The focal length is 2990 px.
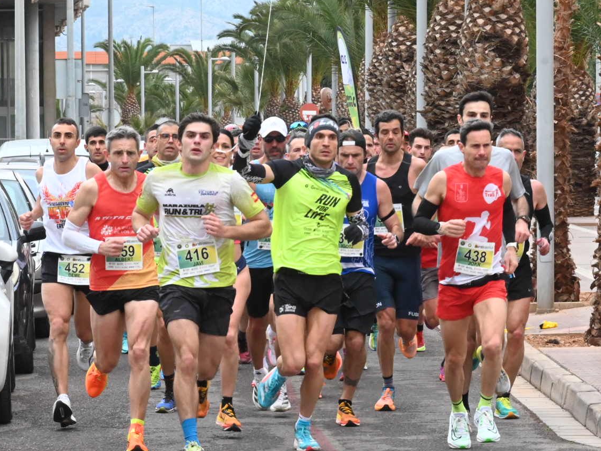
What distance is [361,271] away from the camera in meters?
19.8

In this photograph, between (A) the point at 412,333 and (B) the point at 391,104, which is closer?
(A) the point at 412,333

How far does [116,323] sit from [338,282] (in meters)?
1.66

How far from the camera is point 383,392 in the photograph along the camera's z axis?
21460mm

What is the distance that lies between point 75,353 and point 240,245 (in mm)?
6484

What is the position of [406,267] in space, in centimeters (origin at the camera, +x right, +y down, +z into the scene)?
(78, 31, 2174)

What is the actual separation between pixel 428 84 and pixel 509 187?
35.2 meters

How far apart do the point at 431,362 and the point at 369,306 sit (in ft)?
23.2

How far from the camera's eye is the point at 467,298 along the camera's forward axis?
1780 centimetres

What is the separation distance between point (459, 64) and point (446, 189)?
2463cm

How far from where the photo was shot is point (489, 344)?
689 inches

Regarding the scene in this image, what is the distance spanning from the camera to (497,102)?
4007 centimetres

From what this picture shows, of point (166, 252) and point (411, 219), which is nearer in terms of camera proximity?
point (166, 252)

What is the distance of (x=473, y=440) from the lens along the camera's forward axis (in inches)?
731

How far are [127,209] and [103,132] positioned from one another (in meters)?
5.65

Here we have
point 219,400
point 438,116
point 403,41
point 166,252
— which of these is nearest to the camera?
point 166,252

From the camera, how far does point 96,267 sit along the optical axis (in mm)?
18435

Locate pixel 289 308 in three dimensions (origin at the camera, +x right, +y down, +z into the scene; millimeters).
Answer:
(-64, 486, 17531)

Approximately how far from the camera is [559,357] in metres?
24.6

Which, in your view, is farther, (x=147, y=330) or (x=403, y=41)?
(x=403, y=41)

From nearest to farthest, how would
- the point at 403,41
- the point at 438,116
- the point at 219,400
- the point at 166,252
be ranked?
the point at 166,252 → the point at 219,400 → the point at 438,116 → the point at 403,41

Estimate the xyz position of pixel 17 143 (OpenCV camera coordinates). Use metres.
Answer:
(-5.43, -1.58, 57.25)

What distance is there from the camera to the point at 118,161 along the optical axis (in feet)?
61.7
